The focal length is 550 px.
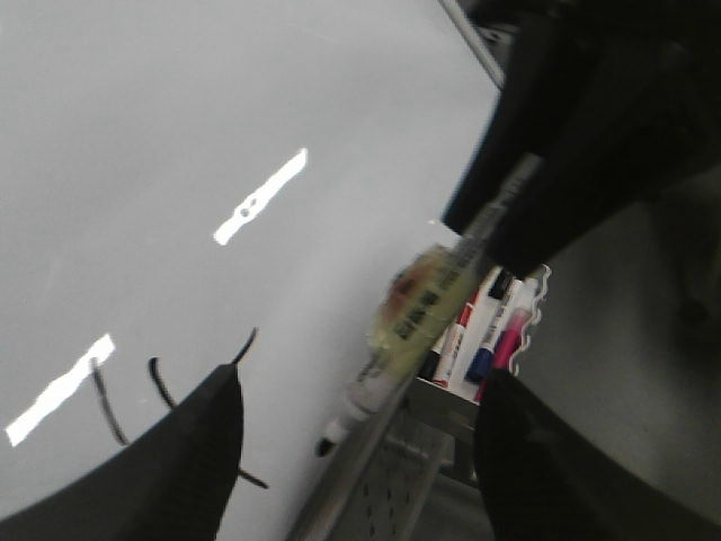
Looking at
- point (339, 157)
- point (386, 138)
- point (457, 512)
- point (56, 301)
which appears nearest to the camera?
point (56, 301)

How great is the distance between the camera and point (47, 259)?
232 mm

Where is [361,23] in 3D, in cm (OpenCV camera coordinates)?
(0.0, -16.2, 40.2)

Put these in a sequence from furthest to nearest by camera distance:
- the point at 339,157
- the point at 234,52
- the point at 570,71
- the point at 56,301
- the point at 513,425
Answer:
the point at 339,157
the point at 234,52
the point at 56,301
the point at 570,71
the point at 513,425

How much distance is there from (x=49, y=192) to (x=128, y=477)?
20.4cm

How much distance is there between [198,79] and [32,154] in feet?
0.320

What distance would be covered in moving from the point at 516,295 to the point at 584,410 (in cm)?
80.9

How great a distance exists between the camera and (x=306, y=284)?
0.312 m

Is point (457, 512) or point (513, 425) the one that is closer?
point (513, 425)

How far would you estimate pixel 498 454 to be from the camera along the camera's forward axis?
9.7 cm

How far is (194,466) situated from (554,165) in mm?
143

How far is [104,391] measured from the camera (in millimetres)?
232

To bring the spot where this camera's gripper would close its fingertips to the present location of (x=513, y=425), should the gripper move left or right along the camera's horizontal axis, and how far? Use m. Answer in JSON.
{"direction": "right", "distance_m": 0.025}

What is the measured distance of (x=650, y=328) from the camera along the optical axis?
1.403 metres

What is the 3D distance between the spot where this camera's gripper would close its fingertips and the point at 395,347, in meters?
0.083

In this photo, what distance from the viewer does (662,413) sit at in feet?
4.120

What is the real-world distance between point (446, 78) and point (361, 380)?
318 millimetres

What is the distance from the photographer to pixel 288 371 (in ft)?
0.949

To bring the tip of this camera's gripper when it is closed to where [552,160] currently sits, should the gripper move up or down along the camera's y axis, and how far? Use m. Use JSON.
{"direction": "up", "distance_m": 0.061}

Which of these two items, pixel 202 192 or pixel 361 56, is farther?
pixel 361 56

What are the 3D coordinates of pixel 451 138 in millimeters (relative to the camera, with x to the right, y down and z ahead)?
(71, -87, 438)

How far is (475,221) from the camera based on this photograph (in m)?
0.199

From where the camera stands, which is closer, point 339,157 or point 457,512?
point 339,157

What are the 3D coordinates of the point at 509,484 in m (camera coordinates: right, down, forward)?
(0.024, 0.039, 0.091)

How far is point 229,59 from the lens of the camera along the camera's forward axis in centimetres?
32.0

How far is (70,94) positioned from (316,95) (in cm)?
14.6

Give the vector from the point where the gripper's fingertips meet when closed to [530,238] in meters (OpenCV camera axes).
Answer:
(0.057, -0.036, 0.069)
